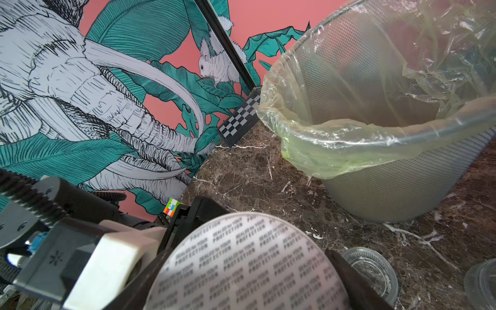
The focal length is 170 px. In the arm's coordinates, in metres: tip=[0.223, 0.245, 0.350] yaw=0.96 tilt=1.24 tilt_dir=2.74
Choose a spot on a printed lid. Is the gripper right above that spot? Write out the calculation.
Printed lid: pixel (249, 262)
Going straight down, the gripper lands at: (246, 258)
Error right in the picture ≈ 0.014 m
Error up in the picture ≈ -0.007 m
Picture right, in the arm's axes = (cos(yaw), sin(yaw)) = (cos(0.96), sin(0.96)) = (0.574, 0.819)
Picture up, in the arm's axes = (-sin(yaw), cos(yaw)) = (-0.819, 0.574)
Move = error right * picture right + error up * picture up = 0.014 * (0.574, 0.819) + (-0.007) * (-0.819, 0.574) = (0.014, 0.007) m
Target = tip + move = (0.223, 0.245) + (0.014, 0.007) = (0.237, 0.252) m
Length of the move = sqrt(0.014^2 + 0.007^2) = 0.016 m
Lined up (within 0.02 m)? 0.016 < 0.02, so yes
